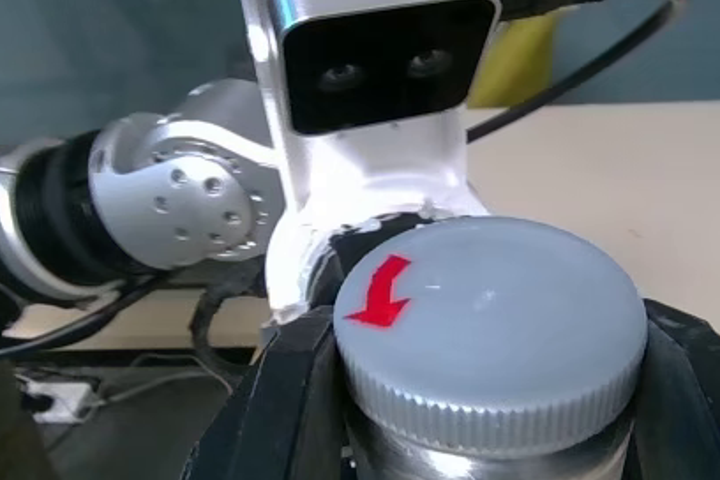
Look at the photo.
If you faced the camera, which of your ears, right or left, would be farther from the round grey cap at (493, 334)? right
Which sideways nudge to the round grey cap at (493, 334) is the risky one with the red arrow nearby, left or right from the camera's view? left
